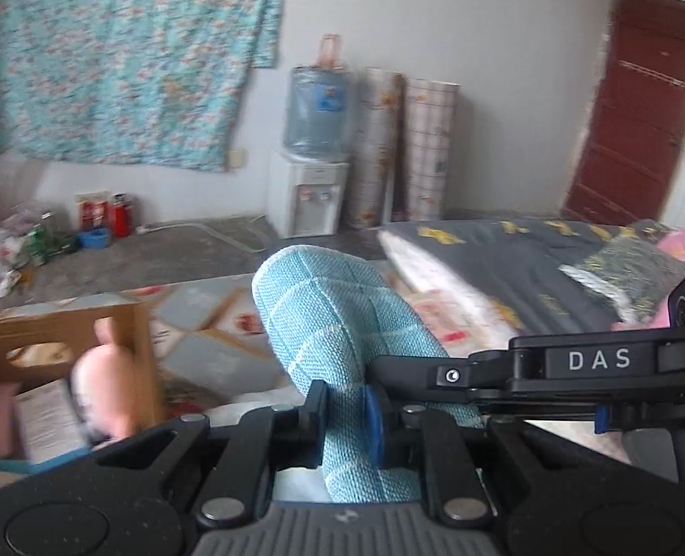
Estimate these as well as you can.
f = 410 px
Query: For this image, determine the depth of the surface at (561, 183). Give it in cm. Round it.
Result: 272cm
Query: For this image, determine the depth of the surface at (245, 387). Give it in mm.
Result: 477mm
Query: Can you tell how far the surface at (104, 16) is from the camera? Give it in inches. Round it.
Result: 47in
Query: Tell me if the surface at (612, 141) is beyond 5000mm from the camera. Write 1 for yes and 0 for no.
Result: 0
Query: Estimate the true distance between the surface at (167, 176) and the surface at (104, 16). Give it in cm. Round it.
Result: 80cm
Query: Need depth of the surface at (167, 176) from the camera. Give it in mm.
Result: 1705mm
